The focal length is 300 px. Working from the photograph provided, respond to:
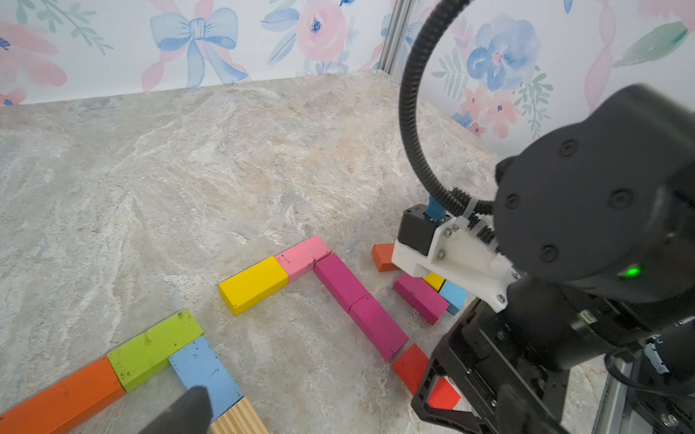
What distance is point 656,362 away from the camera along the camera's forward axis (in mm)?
336

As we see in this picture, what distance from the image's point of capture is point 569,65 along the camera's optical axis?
0.55 metres

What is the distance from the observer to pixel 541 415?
0.07 meters

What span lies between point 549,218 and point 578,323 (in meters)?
0.09

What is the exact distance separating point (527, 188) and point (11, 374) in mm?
343

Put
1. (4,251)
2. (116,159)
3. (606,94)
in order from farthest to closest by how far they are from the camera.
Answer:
1. (606,94)
2. (116,159)
3. (4,251)

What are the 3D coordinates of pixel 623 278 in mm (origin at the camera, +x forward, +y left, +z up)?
(95, -90, -19)

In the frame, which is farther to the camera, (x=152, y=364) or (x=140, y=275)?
(x=140, y=275)

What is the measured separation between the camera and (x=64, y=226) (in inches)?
11.76

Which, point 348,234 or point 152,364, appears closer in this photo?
point 152,364

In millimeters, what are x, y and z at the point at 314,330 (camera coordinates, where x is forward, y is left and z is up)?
(286, 31, -102)

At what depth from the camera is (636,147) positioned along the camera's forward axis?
93mm

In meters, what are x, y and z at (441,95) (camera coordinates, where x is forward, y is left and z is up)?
(0.741, -0.230, 0.277)

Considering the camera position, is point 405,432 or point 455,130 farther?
point 455,130

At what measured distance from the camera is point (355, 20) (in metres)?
0.68

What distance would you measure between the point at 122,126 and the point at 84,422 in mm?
340

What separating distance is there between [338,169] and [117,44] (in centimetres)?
35.4

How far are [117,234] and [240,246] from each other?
11.6cm

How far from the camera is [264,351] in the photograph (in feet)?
0.86

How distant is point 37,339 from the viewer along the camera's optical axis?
23.3 centimetres

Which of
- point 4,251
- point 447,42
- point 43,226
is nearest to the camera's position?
point 4,251

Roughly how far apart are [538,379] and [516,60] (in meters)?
0.63

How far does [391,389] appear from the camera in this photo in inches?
10.42
